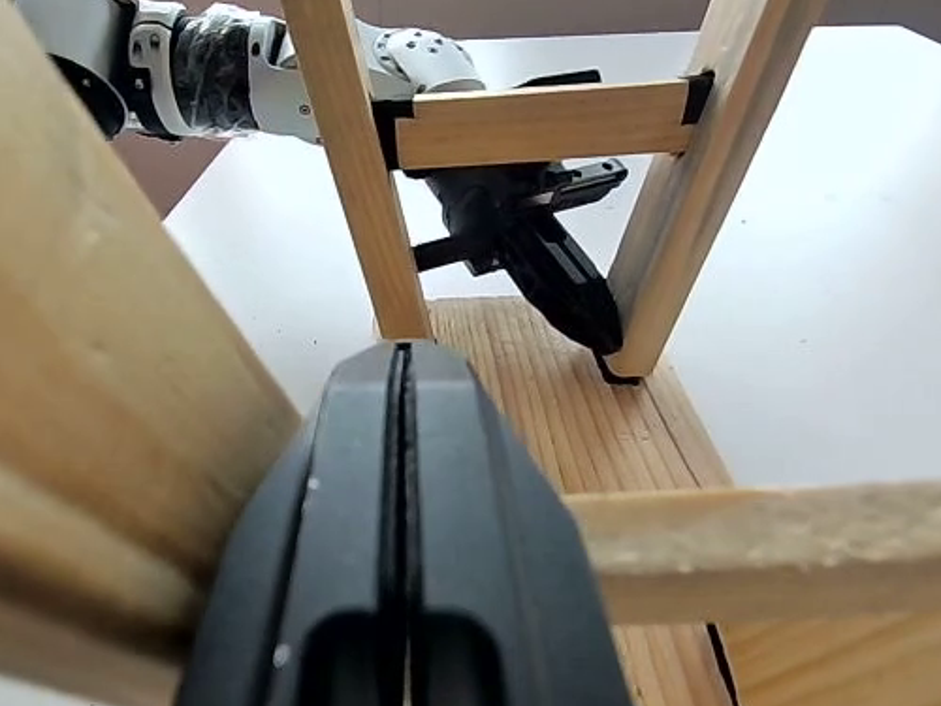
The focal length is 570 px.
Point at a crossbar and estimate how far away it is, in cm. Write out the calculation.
Position in the image: (541, 125)
Edges: (395, 135), (688, 113)
Size in pixels = √((688 - 395)² + (135 - 113)²) = 294 px
True size ≈ 10.4 cm
Depth = focal length · true size / size in pixels = 570 · 10.4 / 294 = 20.2 cm
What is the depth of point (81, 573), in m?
0.064
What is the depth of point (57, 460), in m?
0.062
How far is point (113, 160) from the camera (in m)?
0.076
